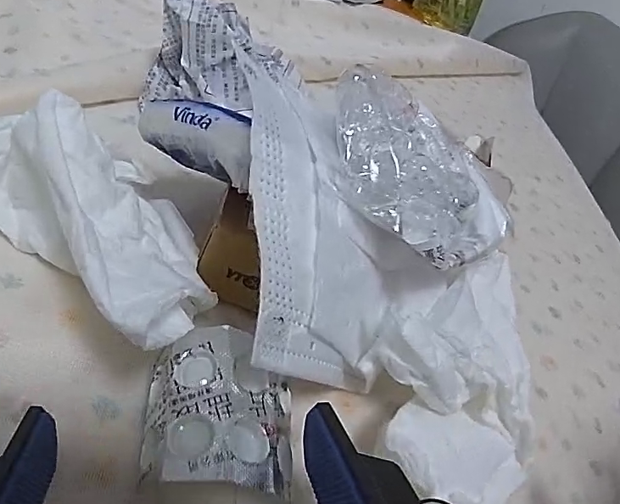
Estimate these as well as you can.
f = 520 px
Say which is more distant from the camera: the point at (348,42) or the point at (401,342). It would be the point at (348,42).
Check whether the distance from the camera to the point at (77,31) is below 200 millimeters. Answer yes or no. no
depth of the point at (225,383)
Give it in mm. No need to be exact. 117 millimeters from the camera.
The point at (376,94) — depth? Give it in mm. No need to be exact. It's roughly 171 millimeters from the lens.
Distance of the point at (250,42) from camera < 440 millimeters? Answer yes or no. yes
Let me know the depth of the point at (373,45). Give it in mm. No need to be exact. That's 416 millimeters.
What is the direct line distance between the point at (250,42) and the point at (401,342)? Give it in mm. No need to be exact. ~143 millimeters
